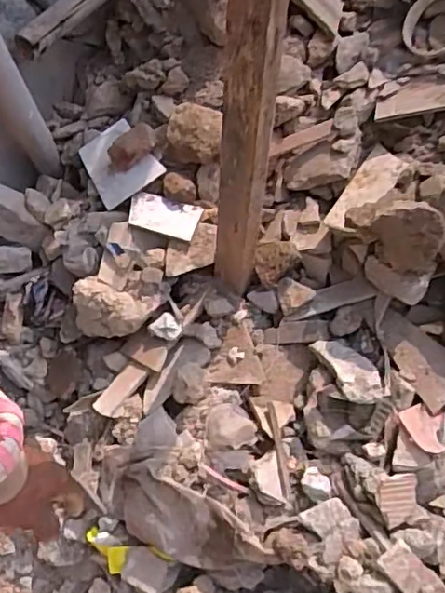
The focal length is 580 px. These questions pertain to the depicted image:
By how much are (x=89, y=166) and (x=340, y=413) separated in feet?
2.171

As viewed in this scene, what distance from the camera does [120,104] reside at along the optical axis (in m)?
1.249

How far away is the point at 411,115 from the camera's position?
98.4cm

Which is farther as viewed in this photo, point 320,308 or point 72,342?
point 72,342

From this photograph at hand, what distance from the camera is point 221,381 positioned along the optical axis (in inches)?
38.36

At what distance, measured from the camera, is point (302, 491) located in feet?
2.830

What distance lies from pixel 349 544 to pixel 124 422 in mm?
380

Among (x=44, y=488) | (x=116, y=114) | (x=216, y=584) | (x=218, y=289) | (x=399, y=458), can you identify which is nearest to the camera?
(x=44, y=488)

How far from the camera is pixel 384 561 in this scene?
0.794 metres

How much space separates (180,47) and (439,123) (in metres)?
0.534

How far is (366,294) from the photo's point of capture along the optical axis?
0.981m

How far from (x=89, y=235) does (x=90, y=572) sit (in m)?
0.590

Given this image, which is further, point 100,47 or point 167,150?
point 100,47

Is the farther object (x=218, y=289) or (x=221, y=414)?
(x=218, y=289)

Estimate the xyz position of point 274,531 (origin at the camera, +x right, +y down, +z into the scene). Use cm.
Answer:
(7.2, 32.9, 84.4)

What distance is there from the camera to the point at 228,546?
86.2 cm

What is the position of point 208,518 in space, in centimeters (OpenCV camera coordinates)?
(-2.2, 32.3, 87.1)

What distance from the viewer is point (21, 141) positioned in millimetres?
1143

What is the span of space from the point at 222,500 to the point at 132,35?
97.6 cm

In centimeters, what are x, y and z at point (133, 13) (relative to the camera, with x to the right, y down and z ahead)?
(-19.4, -61.9, 124.4)

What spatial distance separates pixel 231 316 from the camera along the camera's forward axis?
1019mm

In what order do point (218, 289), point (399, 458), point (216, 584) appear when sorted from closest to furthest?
1. point (399, 458)
2. point (216, 584)
3. point (218, 289)

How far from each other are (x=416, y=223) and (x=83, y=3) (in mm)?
779
